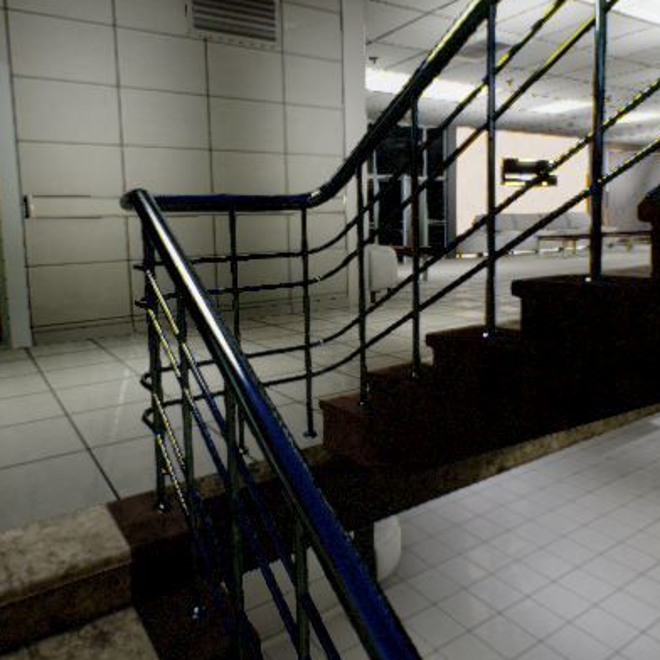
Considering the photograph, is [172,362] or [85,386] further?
[85,386]

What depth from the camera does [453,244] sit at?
1638 mm

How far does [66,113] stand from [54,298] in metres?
1.50

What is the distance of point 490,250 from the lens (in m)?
1.53

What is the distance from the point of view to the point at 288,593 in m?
6.03

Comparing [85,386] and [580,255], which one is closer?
[85,386]

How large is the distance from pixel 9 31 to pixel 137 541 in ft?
13.4

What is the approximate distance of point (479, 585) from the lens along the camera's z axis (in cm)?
702

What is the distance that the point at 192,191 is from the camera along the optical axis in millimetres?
4748

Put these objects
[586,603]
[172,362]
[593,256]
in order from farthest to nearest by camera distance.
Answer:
1. [586,603]
2. [172,362]
3. [593,256]

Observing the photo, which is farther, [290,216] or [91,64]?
[290,216]

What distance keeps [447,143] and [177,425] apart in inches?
500

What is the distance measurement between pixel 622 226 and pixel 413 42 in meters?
14.0

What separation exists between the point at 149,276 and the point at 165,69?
3733mm

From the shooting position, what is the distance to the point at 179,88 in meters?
4.54

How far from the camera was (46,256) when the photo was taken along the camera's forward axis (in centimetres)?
411

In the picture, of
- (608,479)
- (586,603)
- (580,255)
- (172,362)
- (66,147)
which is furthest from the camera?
(580,255)

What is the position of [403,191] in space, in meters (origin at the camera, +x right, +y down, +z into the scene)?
(1.53, -3.05, 11.68)

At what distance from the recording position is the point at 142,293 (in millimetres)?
4616

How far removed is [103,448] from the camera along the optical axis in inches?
83.9

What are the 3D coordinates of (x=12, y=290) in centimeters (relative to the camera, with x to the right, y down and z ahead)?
(-250, -31, 399)

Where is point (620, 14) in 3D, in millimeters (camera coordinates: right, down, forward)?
(3468, -3834, 6573)

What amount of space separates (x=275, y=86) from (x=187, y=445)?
457 centimetres
